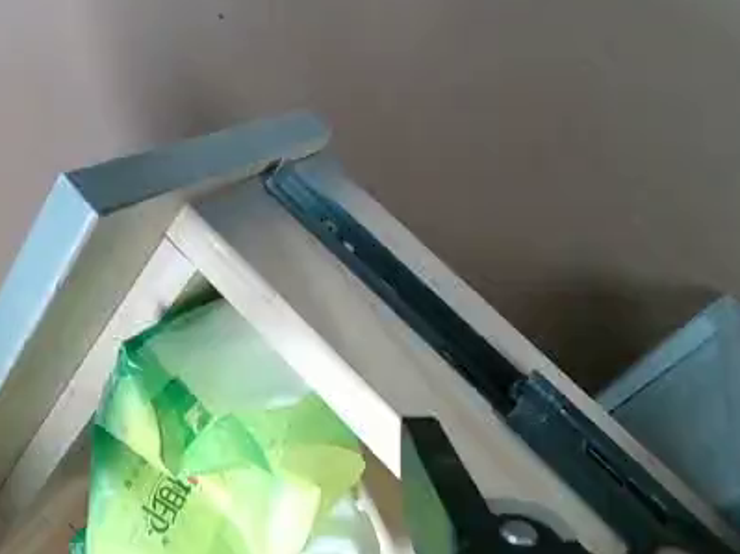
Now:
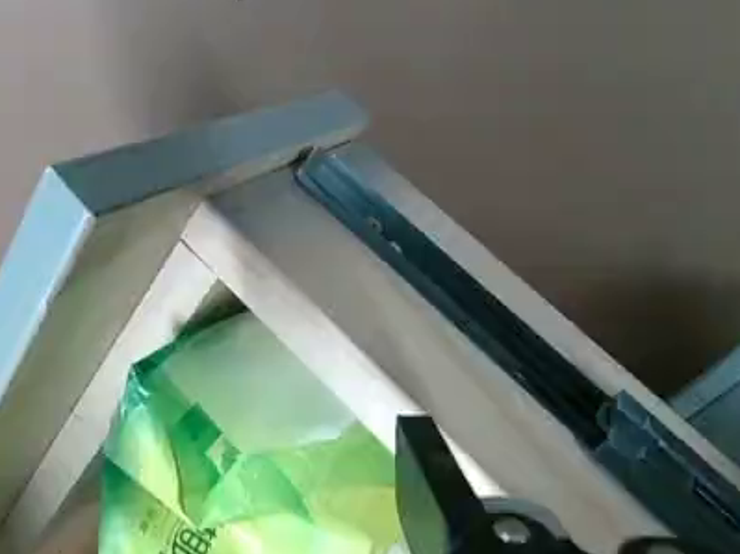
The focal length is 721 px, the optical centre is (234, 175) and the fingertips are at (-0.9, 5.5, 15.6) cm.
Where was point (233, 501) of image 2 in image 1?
[206, 455]
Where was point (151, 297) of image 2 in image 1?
[140, 285]
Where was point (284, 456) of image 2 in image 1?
[250, 418]
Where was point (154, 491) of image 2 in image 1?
[139, 450]
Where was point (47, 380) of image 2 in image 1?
[46, 363]
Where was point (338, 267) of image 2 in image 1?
[300, 264]
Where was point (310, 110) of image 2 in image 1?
[279, 127]
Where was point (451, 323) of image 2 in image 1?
[393, 312]
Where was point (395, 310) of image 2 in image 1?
[346, 300]
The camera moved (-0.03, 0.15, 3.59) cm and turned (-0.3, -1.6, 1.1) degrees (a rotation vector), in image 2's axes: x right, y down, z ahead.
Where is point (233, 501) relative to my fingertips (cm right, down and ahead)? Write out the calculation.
Same point in image 1: (206, 455)
Lens distortion: small
With the camera's turn undone = (206, 455) rotated by (0.3, 1.6, -1.1) degrees = (232, 451)
Shift in y = 451 - 501 = -50 px
Pixels from centre = 451 - 175 = 276 px
Depth = (focal length * move down - pixels from centre * move ahead) / shift = (721 * 0.15 - 276 * 3.59) / (-50) = (108.15 - 990.84) / (-50) = -882.69 / (-50) = 17.7 cm
Right of the camera = (x - centre x) * depth / focal length = (233 - 234) * 17.7 / 721 = 0.0 cm
Down from the camera = (y - centre y) * depth / focal length = (501 - 175) * 17.7 / 721 = 8.0 cm
Offset = (right, down, depth) - fingertips = (0.0, 8.0, 17.7) - (-0.9, 5.5, 15.6) = (0.9, 2.5, 2.1) cm
If I closed now, would that point be between the fingertips? no
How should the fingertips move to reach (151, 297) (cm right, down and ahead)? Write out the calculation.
Same point in image 1: (140, 285)
Lens distortion: small, but the point shifts too little to triangulate reliably
Depth ≈ 20.1 cm
Right of the camera = (x - centre x) * depth / focal length = (151 - 234) * 20.1 / 721 = -2.3 cm
Down from the camera = (y - centre y) * depth / focal length = (297 - 175) * 20.1 / 721 = 3.4 cm
Offset = (right, down, depth) - fingertips = (-2.3, 3.4, 20.1) - (-0.9, 5.5, 15.6) = (-1.4, -2.1, 4.5) cm
If I closed now, would that point be between the fingertips? no
